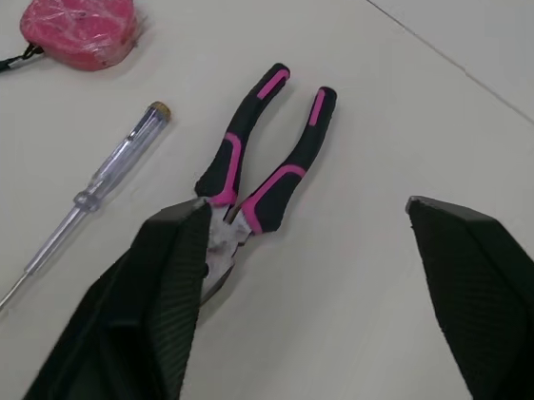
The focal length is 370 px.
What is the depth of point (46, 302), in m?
0.181
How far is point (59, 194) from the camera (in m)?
0.196
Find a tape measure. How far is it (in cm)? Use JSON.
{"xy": [76, 16], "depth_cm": 21.4}
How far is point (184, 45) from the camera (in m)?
0.231
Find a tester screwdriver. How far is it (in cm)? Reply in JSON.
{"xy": [84, 201], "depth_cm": 19.6}
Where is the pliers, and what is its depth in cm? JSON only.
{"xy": [280, 193], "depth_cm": 20.0}
